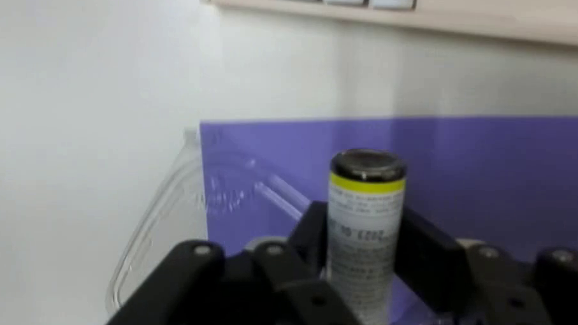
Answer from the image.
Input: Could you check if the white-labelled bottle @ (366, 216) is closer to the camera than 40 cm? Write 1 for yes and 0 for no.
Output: 1
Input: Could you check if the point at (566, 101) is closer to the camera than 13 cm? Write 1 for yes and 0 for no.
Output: 0
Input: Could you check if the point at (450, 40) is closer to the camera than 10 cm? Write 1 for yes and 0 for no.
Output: 0
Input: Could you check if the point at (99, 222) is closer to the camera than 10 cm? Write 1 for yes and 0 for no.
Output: 0
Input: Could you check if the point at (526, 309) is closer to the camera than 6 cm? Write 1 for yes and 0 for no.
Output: 0
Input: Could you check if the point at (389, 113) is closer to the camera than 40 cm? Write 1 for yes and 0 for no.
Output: 1
